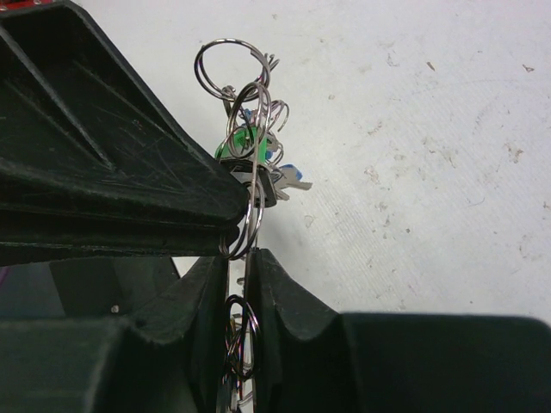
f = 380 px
Which is farther from the spot the photo was taken from, pixel (205, 268) or pixel (520, 35)?
Answer:
pixel (520, 35)
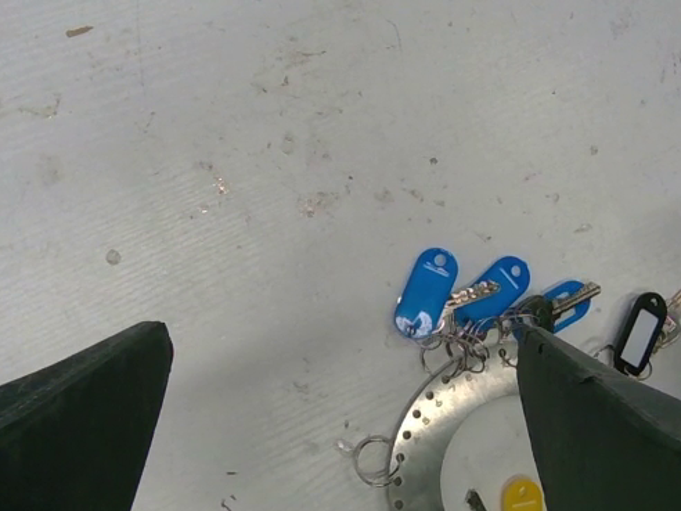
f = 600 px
Which is farther from the spot the photo was taken from, pixel (47, 465) or pixel (349, 238)?
Answer:
pixel (349, 238)
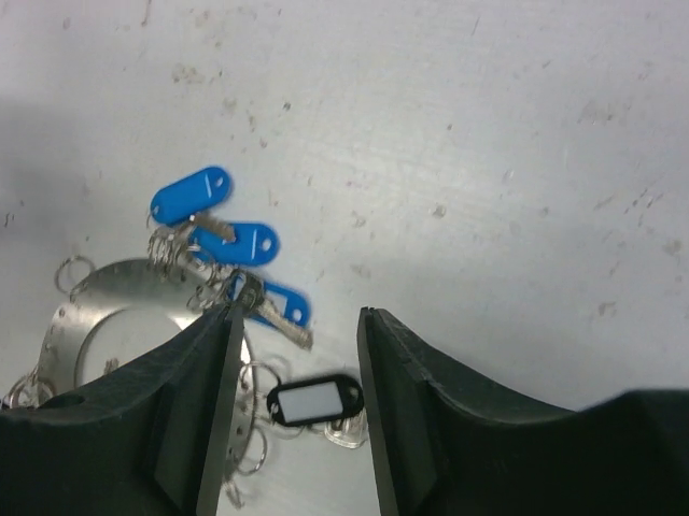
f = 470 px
Which is farther from the spot the photo was taken from, pixel (144, 140) or pixel (364, 287)?
Answer:
pixel (144, 140)
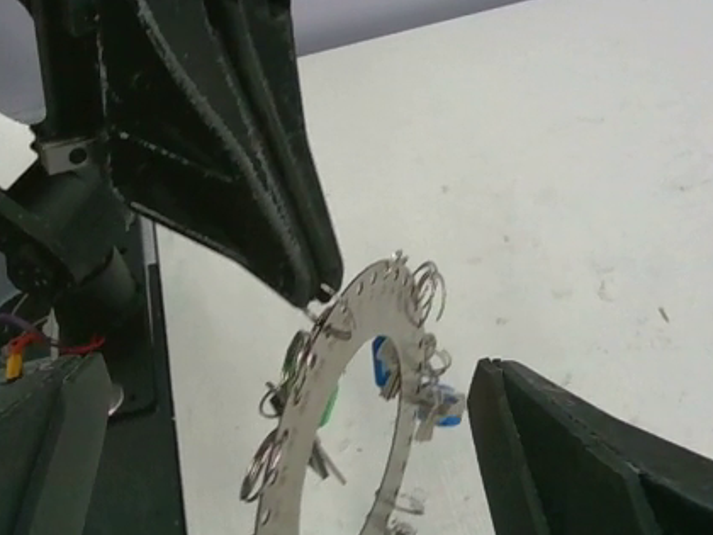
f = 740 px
Which is farther from the spot the photo was taken from, pixel (140, 357) or pixel (625, 481)?
Answer:
pixel (140, 357)
